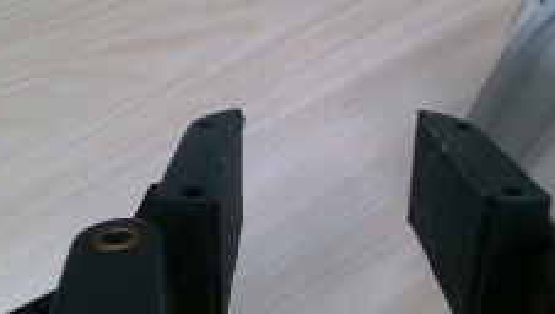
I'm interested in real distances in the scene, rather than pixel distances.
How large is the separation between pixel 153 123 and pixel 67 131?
3.2cm

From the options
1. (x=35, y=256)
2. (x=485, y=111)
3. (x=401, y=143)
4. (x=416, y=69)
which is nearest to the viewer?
(x=485, y=111)

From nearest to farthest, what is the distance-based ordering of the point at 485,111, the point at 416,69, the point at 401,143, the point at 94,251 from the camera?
1. the point at 94,251
2. the point at 485,111
3. the point at 401,143
4. the point at 416,69

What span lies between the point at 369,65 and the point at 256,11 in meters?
0.06

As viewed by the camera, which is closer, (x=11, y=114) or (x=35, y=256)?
(x=35, y=256)

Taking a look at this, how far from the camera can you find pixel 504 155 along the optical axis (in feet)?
0.30

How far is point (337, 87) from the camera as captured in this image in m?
0.22

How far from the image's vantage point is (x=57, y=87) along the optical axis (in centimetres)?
21.7

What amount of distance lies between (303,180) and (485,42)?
0.11m

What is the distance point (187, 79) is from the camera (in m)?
0.22

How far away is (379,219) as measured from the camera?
187 mm

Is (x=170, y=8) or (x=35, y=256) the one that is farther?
(x=170, y=8)

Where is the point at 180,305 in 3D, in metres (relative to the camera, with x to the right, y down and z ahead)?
(-0.015, 0.024, 0.085)

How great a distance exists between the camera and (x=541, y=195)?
0.08m

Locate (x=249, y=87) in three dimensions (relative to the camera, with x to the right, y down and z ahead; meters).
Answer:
(-0.011, -0.029, 0.219)

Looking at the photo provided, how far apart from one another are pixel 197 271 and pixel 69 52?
0.17 meters

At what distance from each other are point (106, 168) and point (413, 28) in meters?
0.15

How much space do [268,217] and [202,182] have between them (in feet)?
0.34

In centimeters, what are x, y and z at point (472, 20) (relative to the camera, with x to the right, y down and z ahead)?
(9.1, -6.3, 24.5)

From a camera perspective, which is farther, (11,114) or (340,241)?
(11,114)

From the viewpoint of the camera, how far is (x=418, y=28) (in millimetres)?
241

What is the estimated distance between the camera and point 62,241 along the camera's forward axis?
0.593 ft

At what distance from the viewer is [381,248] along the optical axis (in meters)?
0.18
